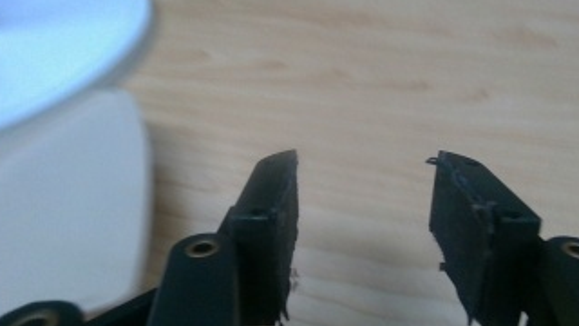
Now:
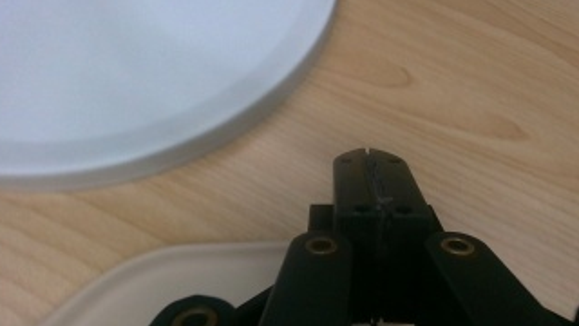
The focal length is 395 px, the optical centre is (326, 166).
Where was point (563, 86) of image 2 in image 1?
[315, 35]
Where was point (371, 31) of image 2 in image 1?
[180, 37]
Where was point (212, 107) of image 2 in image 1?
[59, 91]
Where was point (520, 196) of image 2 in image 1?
[284, 96]
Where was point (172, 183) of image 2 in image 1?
[38, 143]
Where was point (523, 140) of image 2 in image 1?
[287, 68]
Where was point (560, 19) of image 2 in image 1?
[312, 3]
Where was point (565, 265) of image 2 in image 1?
[316, 123]
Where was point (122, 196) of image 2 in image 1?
[0, 157]
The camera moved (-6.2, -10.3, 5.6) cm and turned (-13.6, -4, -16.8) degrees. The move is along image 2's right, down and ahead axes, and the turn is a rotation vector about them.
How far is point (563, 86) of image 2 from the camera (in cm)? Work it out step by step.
Match in image 1: (315, 35)
Lens distortion: small
Without the rotation = (315, 35) rotated by (13.6, 4, 16.8) degrees = (401, -73)
Disparity in x = 401 - 563 = -162 px
Pixels from centre = 401 - 326 = 75 px
Depth = (focal length * move right - pixels from centre * move ahead) / disparity = (395 * (-6.2) - 75 * 5.6) / (-162) = (-2449 - 420) / (-162) = -2869 / (-162) = 17.7 cm
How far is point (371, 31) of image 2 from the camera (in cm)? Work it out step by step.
Match in image 1: (180, 37)
Lens distortion: small
Without the rotation = (180, 37) rotated by (13.6, 4, 16.8) degrees = (256, -111)
Disparity in y = -111 - 31 = -142 px
Pixels from centre = -111 - 166 = -277 px
Depth = (focal length * move down - pixels from centre * move ahead) / disparity = (395 * (-10.3) - (-277) * 5.6) / (-142) = (-4068.5 - (-1551.2)) / (-142) = -2517.3 / (-142) = 17.7 cm
